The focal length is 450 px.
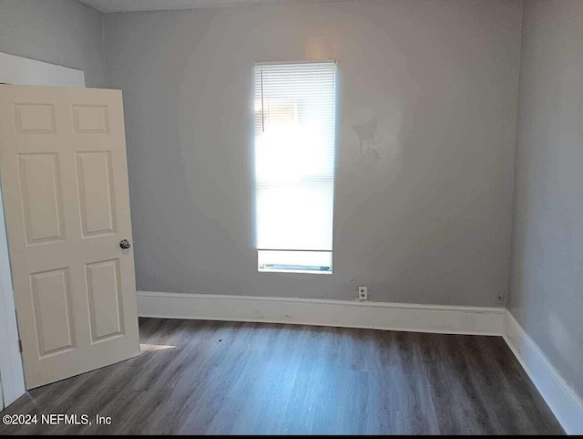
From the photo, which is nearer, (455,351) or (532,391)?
(532,391)

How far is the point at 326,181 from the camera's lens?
372 cm

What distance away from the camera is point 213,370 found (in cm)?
316

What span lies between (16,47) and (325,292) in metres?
2.88

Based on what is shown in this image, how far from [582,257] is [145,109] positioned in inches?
133

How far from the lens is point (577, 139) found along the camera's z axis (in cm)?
240

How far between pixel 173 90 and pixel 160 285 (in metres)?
1.75

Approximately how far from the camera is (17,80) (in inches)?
110

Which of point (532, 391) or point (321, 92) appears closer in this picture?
point (532, 391)

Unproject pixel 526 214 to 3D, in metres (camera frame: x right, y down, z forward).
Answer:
(1.69, -0.03, 3.21)

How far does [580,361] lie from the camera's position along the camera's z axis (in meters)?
2.33

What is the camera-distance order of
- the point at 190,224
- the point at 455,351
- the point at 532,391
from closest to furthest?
the point at 532,391 < the point at 455,351 < the point at 190,224

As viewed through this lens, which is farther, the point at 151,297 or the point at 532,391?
the point at 151,297

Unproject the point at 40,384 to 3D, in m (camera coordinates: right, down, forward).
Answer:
(-1.66, 1.09, 2.95)

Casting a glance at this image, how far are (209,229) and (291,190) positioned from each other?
2.71 ft

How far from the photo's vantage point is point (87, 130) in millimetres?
2961

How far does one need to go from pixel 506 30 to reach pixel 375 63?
3.20 ft

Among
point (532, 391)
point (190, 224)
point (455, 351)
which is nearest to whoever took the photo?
point (532, 391)

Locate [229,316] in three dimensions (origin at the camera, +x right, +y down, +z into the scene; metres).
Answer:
(-0.56, 0.87, 4.04)

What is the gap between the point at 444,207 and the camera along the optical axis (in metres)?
3.60

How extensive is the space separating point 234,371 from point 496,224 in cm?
232

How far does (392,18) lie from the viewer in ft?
11.3

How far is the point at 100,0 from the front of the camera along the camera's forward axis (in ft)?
11.3
